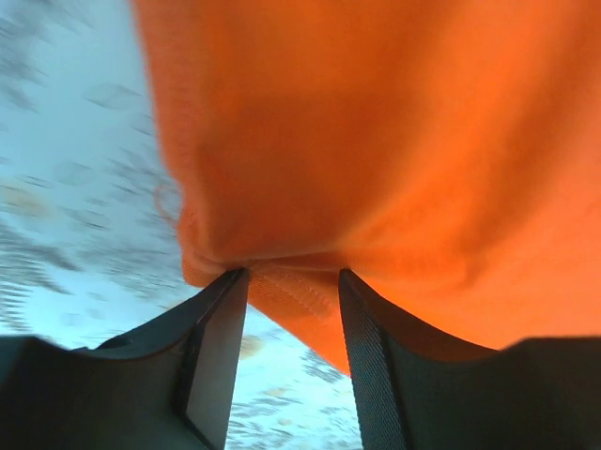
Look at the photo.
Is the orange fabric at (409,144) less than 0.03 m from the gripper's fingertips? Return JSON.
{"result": false}
